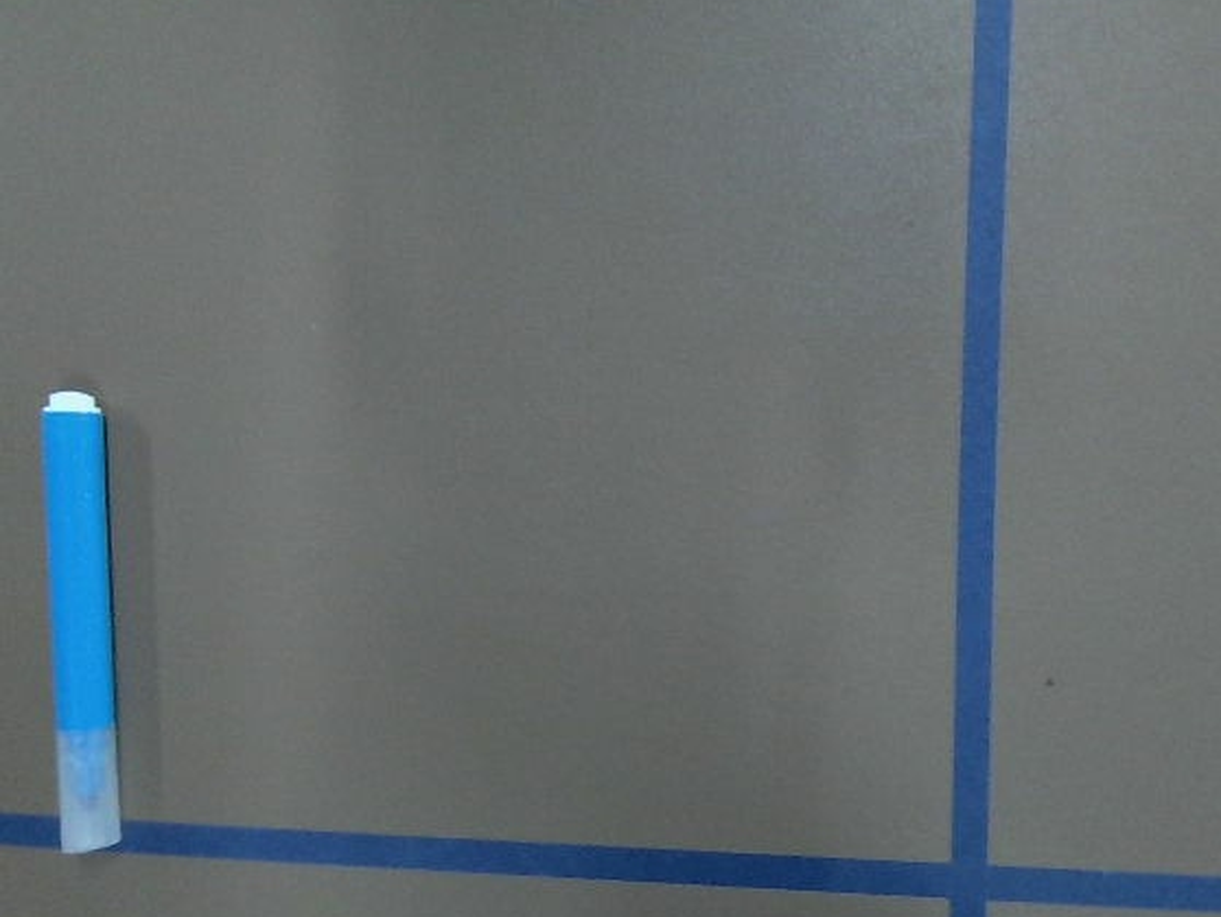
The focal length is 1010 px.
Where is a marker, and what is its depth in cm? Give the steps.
Location: (75, 430)
Endpoints: (71, 390), (90, 849)
Apparent size = √((90 - 71)² + (849 - 390)²) = 459 px
Physical size ≈ 13.6 cm
Depth = focal length · physical size / apparent size = 1010 · 13.6 / 459 = 29.9 cm
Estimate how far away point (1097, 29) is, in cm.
27.6
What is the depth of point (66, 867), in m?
0.31
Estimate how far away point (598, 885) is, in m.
0.29
